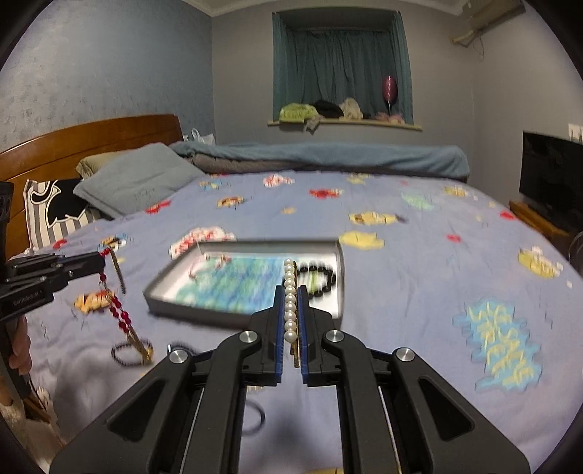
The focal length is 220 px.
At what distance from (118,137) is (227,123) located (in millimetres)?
1447

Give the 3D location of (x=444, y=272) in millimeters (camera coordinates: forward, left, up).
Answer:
(318, -271, -58)

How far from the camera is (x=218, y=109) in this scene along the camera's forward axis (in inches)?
86.70

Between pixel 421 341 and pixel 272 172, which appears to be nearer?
pixel 421 341

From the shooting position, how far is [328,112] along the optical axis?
2083mm

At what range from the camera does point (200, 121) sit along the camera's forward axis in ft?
6.586

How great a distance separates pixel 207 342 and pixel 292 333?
0.218 metres

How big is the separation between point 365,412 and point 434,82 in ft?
8.710

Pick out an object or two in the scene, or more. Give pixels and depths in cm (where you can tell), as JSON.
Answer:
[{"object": "wooden headboard", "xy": [90, 134]}, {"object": "black hair tie", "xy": [255, 415]}, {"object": "pearl hair clip", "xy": [289, 303], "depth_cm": 10.3}, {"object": "grey tray", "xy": [340, 277]}]

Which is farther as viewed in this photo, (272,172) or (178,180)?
(272,172)

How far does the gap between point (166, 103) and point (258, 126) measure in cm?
105.1

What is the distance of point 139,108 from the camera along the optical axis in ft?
4.001

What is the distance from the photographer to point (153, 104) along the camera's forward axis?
4.412 feet

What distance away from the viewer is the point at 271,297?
1.077 feet

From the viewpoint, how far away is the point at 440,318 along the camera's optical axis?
0.766 ft

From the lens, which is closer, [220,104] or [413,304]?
[413,304]

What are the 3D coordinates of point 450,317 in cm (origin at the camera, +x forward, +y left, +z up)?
(23.0, -21.7, -10.5)

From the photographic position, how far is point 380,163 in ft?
3.458
